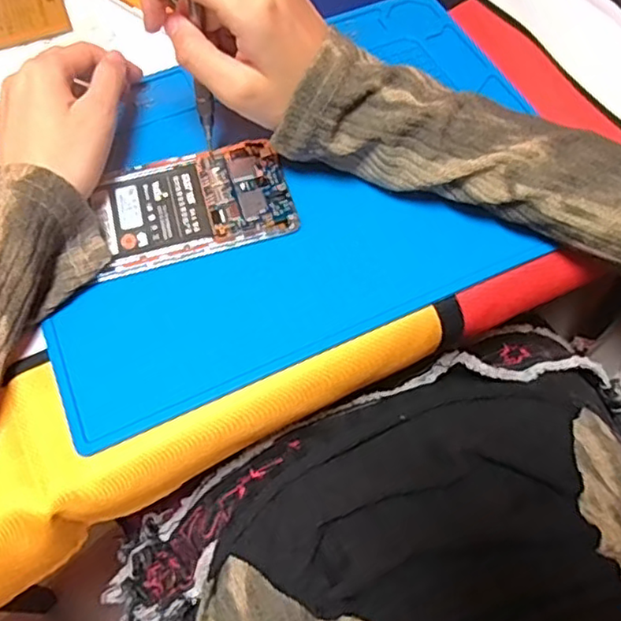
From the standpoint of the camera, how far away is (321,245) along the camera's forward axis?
349 mm

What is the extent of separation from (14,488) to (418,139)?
0.848ft

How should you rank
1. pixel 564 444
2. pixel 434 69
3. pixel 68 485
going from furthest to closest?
pixel 434 69 → pixel 564 444 → pixel 68 485

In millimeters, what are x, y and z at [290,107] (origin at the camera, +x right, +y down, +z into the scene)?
(-10, -104, 311)

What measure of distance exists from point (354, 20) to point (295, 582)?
36.8 cm

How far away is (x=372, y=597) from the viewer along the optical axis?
1.071 feet

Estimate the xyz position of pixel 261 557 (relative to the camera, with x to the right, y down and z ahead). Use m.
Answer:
(-0.027, 0.135, 0.361)

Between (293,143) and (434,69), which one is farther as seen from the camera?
(434,69)

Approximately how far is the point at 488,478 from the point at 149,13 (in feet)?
0.975

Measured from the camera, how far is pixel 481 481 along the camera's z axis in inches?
13.64

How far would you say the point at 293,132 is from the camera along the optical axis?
323 mm

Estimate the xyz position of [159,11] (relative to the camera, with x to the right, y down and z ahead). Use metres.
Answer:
(-0.074, -0.147, 0.294)

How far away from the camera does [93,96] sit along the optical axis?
0.333 metres

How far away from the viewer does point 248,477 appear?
1.340ft

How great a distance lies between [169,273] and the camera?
1.115 ft

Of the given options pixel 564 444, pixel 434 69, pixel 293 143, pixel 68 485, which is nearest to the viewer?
pixel 68 485

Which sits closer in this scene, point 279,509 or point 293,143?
point 293,143

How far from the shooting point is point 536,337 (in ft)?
1.630

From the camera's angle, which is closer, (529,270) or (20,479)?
(20,479)

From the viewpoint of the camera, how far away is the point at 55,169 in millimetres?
318

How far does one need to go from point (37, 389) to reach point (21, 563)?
8.0cm

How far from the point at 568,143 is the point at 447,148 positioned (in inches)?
2.50

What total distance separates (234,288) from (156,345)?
5.1 centimetres
